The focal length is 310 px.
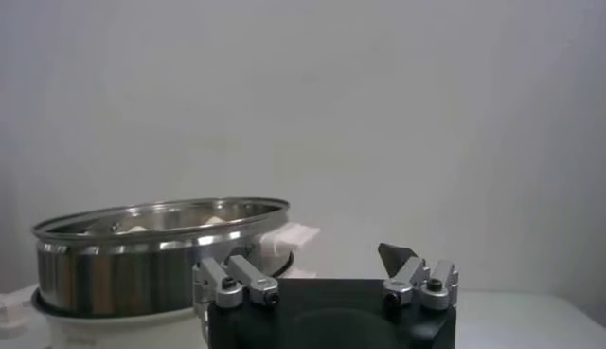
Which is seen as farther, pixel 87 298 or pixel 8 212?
pixel 8 212

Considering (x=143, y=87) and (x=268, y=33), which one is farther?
(x=143, y=87)

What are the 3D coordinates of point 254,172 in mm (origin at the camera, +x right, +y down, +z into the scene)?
(-123, -9, 731)

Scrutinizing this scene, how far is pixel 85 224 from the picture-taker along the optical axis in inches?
16.17

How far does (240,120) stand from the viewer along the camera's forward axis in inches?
28.82

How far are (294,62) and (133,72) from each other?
43.0 centimetres

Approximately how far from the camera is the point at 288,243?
336mm

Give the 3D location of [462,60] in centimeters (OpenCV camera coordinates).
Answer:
(31.0, -22.9, 61.2)

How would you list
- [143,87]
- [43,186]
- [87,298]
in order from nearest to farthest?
[87,298] → [143,87] → [43,186]

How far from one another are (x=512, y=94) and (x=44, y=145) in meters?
1.18

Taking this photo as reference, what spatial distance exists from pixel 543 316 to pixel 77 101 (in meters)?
1.17

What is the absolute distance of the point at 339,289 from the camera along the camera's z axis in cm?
16.0

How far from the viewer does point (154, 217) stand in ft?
1.65

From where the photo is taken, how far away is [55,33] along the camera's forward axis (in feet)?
2.75

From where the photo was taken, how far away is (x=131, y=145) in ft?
2.65

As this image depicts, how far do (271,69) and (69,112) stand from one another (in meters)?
0.59

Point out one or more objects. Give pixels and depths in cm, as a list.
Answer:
- steamer [151,247]: 26.3 cm

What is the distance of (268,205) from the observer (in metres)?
0.47
